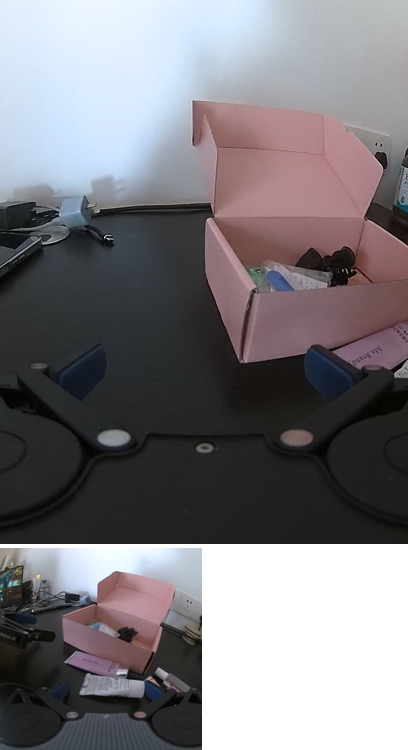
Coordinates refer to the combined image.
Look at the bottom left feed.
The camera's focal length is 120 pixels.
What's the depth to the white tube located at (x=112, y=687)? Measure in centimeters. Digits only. 14.6
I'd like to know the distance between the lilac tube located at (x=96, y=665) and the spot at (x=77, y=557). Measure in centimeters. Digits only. 58.8
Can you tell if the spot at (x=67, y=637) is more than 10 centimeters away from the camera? yes
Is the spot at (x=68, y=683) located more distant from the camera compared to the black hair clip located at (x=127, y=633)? no
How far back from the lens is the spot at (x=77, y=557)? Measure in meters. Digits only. 0.452
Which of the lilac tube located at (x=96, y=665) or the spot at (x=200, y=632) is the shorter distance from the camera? lilac tube located at (x=96, y=665)
